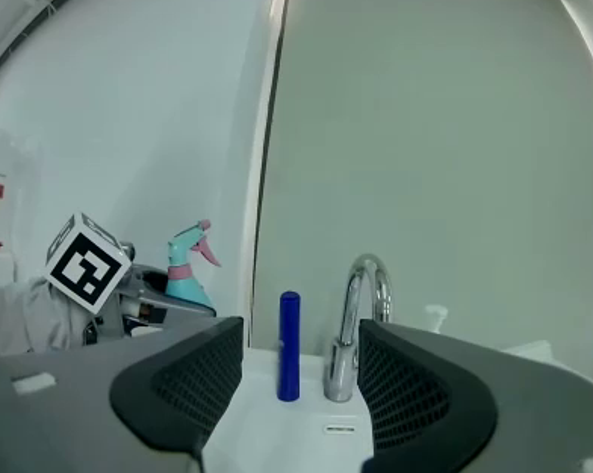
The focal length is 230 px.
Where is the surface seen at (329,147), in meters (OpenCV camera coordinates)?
(0.086, -0.236, 0.571)

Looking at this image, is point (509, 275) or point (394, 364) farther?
point (509, 275)

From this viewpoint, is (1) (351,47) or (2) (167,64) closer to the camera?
(2) (167,64)

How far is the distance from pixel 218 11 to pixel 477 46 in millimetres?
875

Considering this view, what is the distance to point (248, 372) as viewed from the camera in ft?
1.27

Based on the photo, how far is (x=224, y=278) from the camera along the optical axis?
0.48m

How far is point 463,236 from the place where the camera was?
0.52 metres

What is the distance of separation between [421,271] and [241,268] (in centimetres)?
45.2

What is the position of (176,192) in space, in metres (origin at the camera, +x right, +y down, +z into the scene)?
(-0.269, -0.094, 0.472)

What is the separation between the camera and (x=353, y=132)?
0.56 m

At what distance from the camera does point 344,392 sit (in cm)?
34.3

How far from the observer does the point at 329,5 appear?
0.58 meters

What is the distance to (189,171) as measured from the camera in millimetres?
467

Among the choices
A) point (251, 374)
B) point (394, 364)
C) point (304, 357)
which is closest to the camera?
point (394, 364)

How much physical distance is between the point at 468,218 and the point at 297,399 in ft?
1.92

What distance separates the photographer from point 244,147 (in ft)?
1.69

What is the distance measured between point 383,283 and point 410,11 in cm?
95.7

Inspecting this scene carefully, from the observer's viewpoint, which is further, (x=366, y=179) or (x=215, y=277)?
(x=366, y=179)

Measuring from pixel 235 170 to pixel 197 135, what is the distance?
0.12 m

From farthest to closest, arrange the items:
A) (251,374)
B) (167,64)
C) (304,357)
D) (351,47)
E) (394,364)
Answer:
1. (351,47)
2. (167,64)
3. (304,357)
4. (251,374)
5. (394,364)

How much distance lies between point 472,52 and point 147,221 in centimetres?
111.9

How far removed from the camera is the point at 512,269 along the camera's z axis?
50.5 centimetres

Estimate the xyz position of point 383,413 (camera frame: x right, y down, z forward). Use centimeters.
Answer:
(3.3, 7.0, 7.5)
